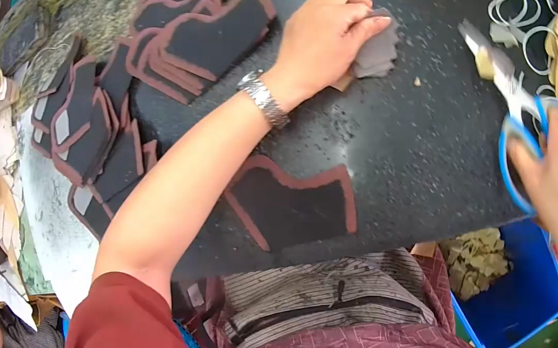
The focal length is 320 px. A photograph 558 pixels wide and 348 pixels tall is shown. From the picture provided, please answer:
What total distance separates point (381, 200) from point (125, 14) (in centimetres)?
42.5

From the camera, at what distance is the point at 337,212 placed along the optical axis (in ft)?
0.988

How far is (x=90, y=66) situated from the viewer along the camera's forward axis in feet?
1.130

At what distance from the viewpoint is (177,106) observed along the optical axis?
1.114ft

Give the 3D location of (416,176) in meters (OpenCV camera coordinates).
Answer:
(0.132, 0.001, 0.289)

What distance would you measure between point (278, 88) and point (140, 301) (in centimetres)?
18.9

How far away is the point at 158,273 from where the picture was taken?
24.9cm

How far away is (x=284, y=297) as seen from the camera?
0.373m

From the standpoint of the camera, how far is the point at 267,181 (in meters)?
0.321

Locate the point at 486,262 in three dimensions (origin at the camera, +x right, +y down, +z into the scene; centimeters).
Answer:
(59.6, 25.9, 76.1)

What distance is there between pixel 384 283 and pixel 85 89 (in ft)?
1.494

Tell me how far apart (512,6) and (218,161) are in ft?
1.131

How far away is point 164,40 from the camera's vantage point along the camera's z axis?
1.047ft

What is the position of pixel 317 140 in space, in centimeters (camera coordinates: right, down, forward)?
(3.7, -3.3, 31.0)

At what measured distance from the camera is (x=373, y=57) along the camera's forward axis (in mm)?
279

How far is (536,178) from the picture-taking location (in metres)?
0.202
